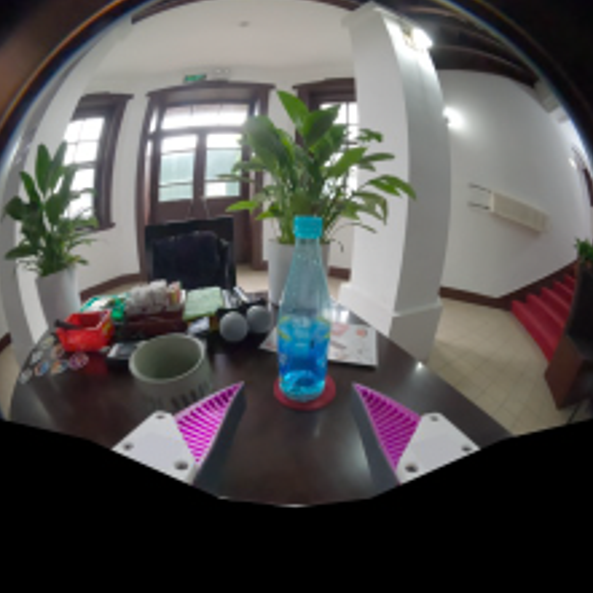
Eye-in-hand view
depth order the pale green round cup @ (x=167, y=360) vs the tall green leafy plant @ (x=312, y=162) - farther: The tall green leafy plant
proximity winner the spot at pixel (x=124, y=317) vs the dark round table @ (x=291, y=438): The dark round table @ (x=291, y=438)
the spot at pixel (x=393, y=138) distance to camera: 93.6 centimetres
